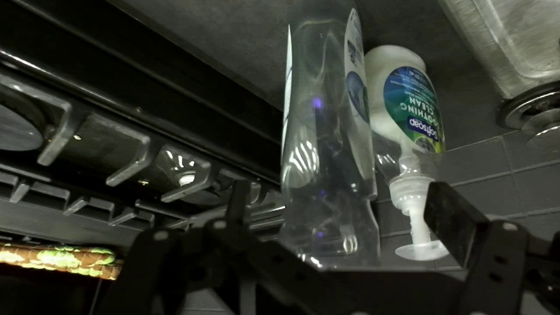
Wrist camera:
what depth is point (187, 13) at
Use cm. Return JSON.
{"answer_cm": 25.2}

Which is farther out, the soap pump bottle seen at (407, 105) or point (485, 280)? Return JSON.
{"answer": "soap pump bottle seen at (407, 105)"}

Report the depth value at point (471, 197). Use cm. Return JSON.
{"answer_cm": 38.9}

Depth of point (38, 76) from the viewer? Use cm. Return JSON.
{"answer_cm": 20.3}

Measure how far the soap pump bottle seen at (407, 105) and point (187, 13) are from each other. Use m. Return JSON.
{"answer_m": 0.182}

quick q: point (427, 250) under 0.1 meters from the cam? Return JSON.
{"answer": false}

